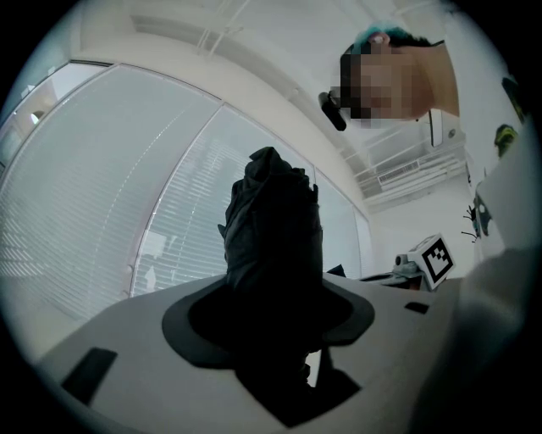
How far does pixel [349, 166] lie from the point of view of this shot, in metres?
2.61
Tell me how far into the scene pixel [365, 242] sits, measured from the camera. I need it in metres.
1.94
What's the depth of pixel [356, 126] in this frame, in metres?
1.76
